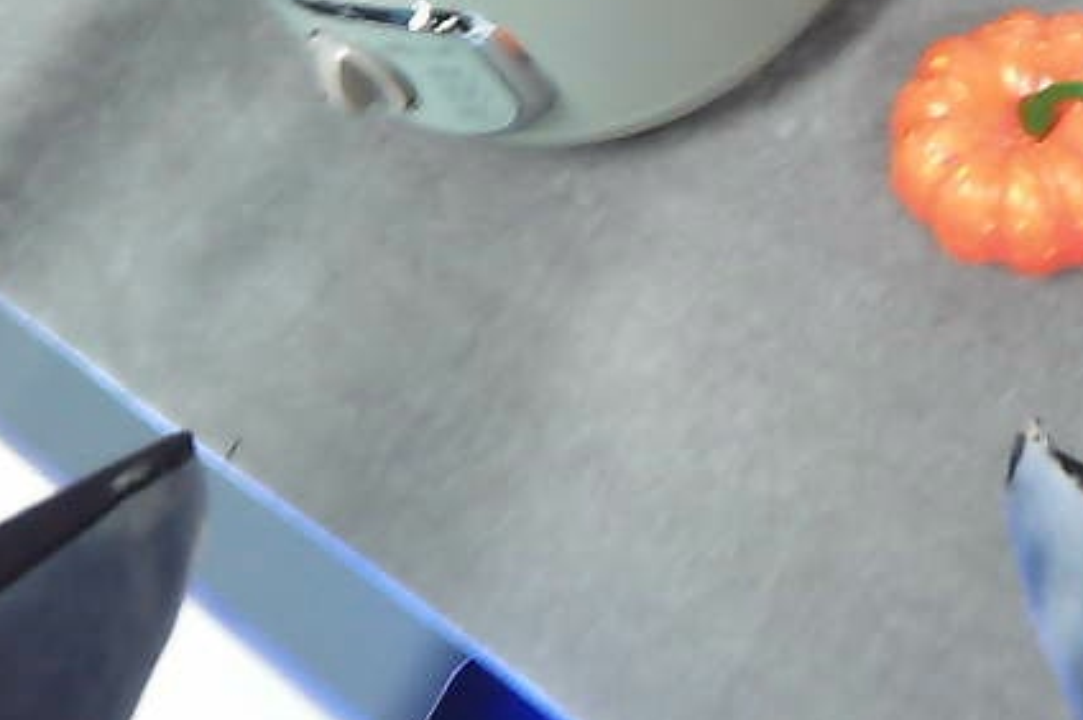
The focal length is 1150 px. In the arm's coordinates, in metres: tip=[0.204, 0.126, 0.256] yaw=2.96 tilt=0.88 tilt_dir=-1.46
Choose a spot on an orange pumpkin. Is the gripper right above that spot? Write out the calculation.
Orange pumpkin: at (1030, 123)
Spot straight below the gripper: (868, 683)
Gap right in the picture ≈ 0.066 m
Gap up in the picture ≈ 0.144 m
Picture right, in the arm's axes = (cos(yaw), sin(yaw)) = (cos(2.96), sin(2.96)) = (-0.984, 0.181)
Picture up, in the arm's axes = (-sin(yaw), cos(yaw)) = (-0.181, -0.984)
Move = gap right × picture right + gap up × picture up = 0.066 × (-0.984, 0.181) + 0.144 × (-0.181, -0.984) = (-0.091, -0.130) m
Target = tip + move = (0.204, 0.126) + (-0.091, -0.130) = (0.113, -0.004) m
Length of the move = √((-0.091)² + (-0.130)²) = 0.159 m
Lined up (within 0.02 m)? 0.159 ≥ 0.02, so no
